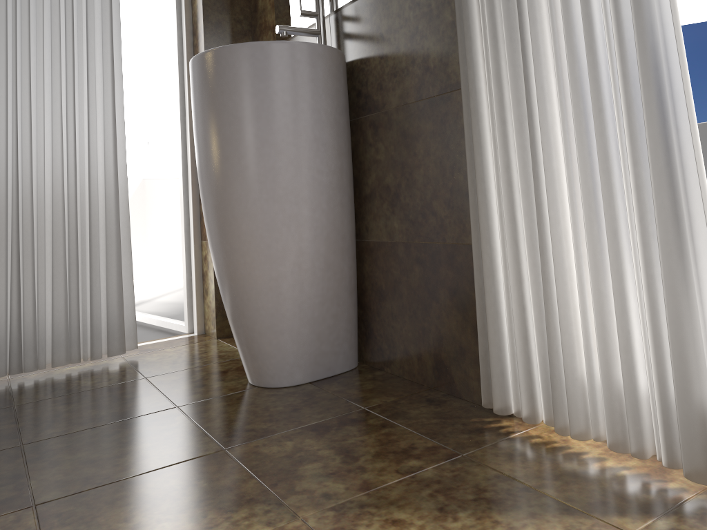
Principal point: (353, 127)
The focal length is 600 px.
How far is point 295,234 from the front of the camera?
1530 mm

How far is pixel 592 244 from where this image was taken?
1.03m

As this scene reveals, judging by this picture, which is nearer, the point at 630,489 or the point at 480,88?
the point at 630,489

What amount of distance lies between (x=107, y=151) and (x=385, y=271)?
1.06 m

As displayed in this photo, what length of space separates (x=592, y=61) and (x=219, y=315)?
5.59 feet

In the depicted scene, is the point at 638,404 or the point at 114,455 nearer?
the point at 638,404

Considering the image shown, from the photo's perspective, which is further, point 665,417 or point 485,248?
point 485,248

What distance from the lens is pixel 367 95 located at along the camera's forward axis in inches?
67.8

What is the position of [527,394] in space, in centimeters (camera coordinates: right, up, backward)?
(33, -51, -114)

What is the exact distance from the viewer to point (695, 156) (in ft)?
2.95

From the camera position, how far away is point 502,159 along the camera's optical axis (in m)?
1.20

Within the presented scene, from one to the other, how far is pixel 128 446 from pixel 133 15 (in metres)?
2.12

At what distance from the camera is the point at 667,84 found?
0.96m

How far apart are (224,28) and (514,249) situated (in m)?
1.61

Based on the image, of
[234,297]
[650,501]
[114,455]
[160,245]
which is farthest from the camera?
[160,245]

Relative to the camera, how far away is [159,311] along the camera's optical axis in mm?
2579

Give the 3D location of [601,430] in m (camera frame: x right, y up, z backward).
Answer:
(0.43, -0.52, -1.03)

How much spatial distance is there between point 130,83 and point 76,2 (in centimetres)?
82

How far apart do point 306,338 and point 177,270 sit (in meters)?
1.09

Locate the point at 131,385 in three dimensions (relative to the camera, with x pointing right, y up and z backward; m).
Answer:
(-0.63, -0.73, -1.69)

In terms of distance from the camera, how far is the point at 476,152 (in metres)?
1.26

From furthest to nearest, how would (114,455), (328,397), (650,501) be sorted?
(328,397) > (114,455) > (650,501)

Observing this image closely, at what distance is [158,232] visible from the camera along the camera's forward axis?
261 cm
